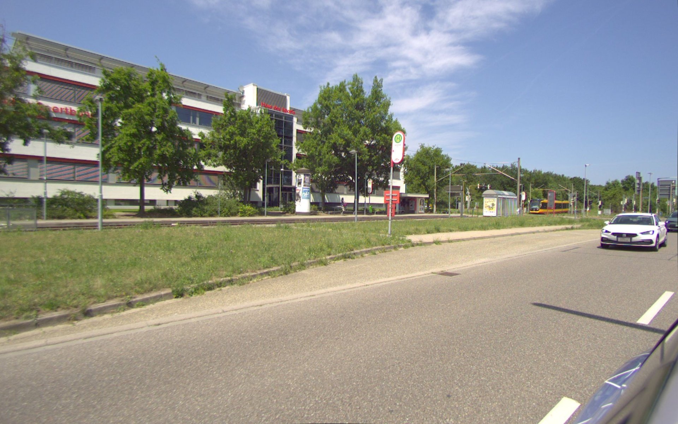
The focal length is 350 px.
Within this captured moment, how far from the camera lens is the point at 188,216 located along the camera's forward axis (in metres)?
25.1

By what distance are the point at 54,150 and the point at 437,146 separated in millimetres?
46682

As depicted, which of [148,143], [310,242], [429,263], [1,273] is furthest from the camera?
[148,143]

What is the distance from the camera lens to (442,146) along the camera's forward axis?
183ft

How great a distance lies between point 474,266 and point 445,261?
871 mm

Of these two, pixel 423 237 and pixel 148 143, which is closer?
pixel 423 237

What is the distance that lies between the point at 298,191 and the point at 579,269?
85.2 feet

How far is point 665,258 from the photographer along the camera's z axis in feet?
36.1

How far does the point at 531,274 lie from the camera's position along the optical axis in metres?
8.25

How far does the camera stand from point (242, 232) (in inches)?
479

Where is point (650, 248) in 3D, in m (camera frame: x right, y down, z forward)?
(12.28, 1.53, 13.63)

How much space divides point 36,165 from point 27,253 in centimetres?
2764

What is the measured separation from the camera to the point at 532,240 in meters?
15.8

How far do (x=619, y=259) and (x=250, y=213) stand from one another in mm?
23447

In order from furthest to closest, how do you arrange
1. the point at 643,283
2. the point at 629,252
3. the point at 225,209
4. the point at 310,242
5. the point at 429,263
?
1. the point at 225,209
2. the point at 629,252
3. the point at 310,242
4. the point at 429,263
5. the point at 643,283

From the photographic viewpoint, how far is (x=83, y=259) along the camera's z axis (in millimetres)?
7164

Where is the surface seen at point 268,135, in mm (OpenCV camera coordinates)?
(-5295, -5635, 28332)

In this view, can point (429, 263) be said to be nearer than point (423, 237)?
Yes

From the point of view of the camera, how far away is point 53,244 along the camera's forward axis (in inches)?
326

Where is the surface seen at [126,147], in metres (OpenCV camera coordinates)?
(-12.81, -3.58, 21.56)

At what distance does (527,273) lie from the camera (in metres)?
8.32

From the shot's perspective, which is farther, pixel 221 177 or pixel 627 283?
pixel 221 177

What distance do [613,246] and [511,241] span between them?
3.85 metres
